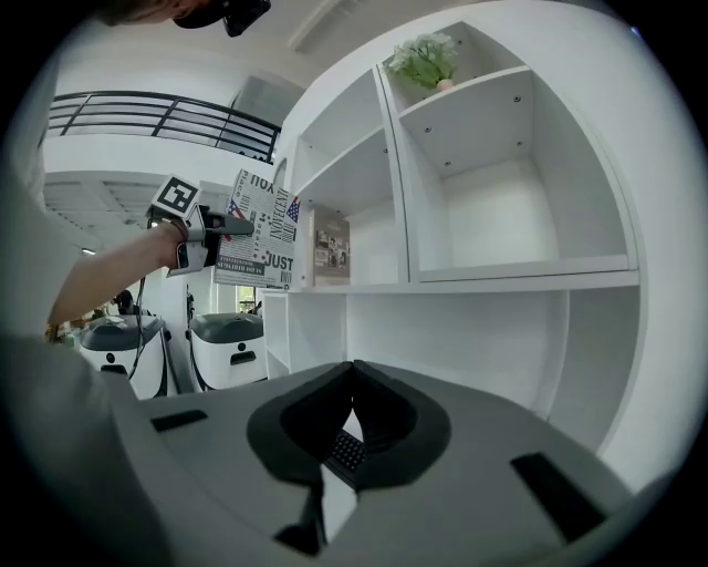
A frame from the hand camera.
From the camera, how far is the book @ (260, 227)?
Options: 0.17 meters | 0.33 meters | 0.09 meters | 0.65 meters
0.33 meters
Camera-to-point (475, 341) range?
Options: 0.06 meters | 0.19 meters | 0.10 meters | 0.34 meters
0.34 meters
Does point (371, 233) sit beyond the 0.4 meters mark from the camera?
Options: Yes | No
Yes
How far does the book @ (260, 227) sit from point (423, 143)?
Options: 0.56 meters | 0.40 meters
0.40 meters
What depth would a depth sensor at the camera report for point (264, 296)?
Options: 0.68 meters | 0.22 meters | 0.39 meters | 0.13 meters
0.68 meters
